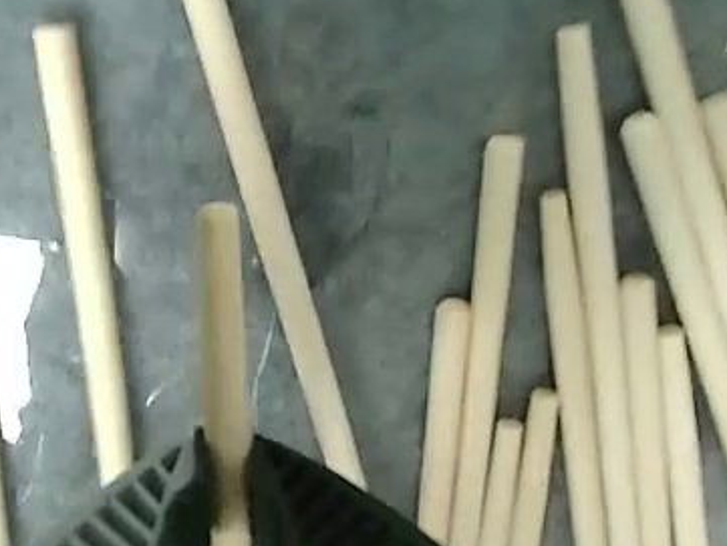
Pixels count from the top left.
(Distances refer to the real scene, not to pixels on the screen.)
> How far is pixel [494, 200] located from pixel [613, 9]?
Somewhere around 3.2 cm.
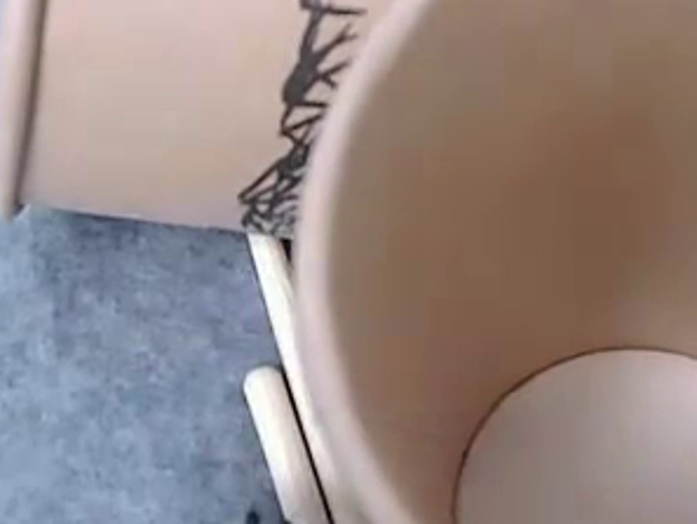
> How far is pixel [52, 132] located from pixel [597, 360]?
Somewhere around 7.8 cm.
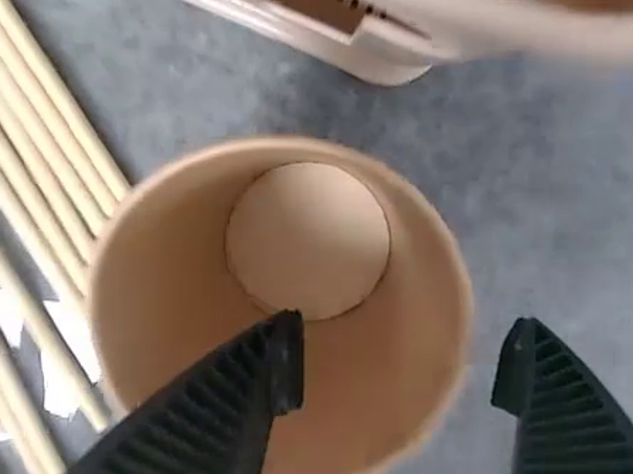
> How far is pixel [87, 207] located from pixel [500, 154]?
Somewhere around 13.4 cm.
